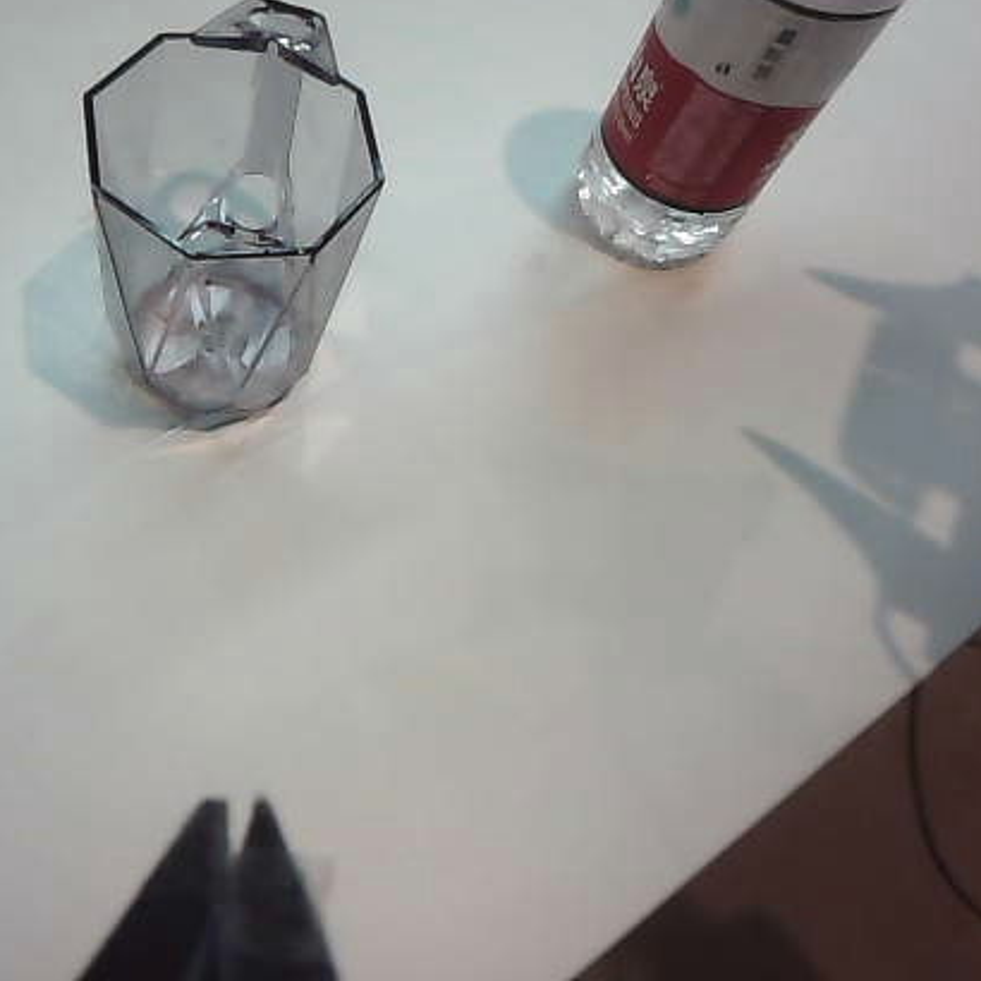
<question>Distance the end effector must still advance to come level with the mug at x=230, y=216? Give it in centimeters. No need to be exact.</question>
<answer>30</answer>
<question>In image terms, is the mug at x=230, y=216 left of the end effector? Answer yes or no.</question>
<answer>Yes</answer>
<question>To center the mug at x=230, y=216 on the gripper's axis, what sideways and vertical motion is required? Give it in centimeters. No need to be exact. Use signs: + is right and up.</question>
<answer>-3, -4</answer>
